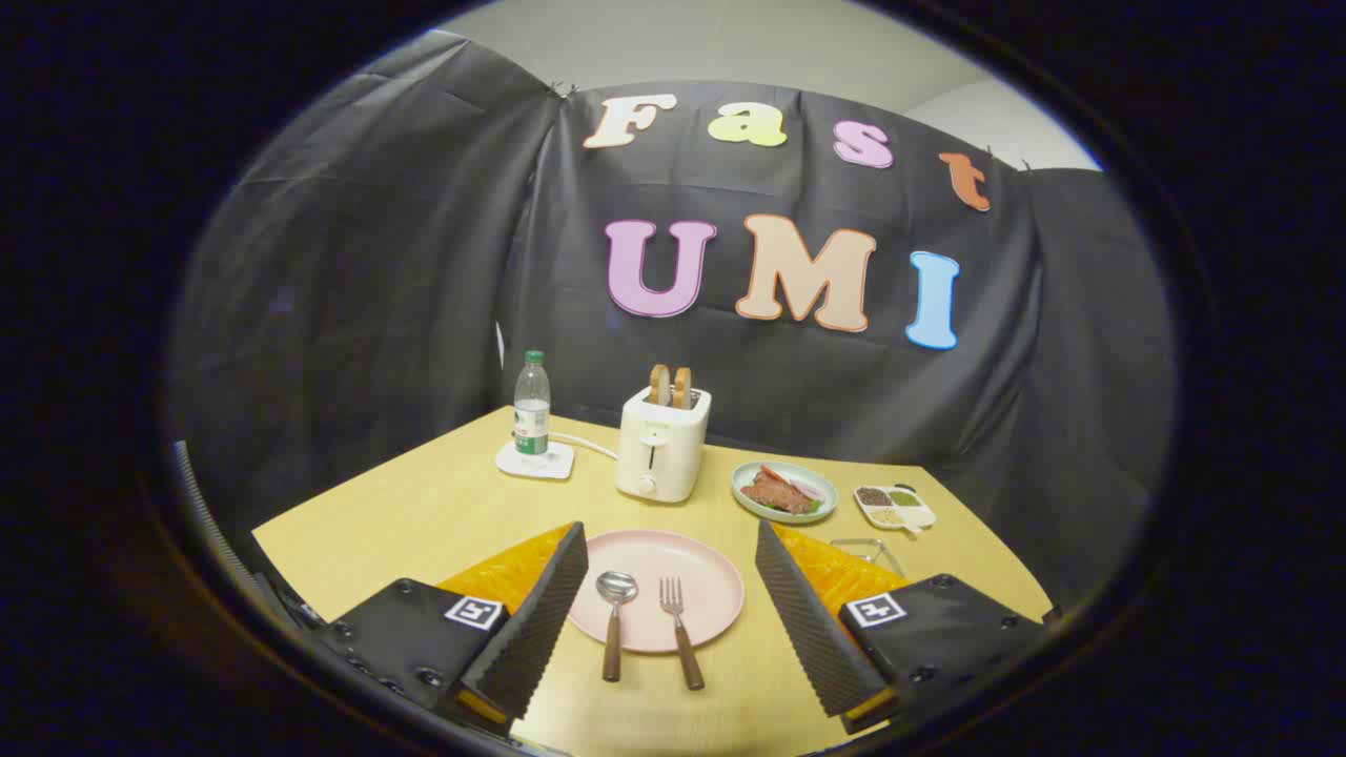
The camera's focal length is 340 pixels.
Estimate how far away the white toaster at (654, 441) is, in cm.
51.2
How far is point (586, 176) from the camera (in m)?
0.858
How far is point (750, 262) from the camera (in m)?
0.830
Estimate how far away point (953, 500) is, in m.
0.551
